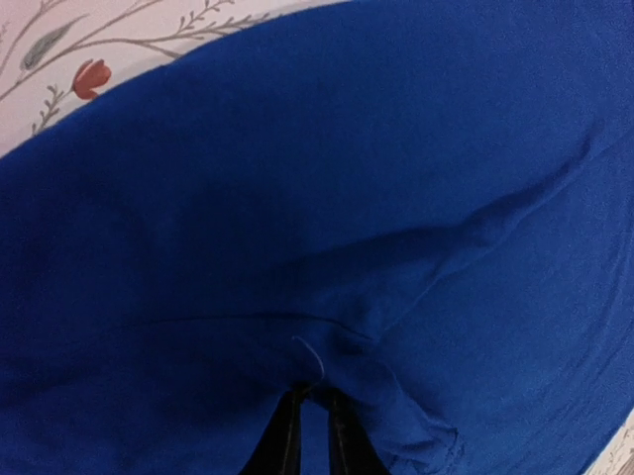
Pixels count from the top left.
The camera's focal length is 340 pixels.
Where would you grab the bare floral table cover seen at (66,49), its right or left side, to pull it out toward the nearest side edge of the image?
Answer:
left
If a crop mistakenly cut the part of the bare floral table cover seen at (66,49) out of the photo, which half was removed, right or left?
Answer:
left
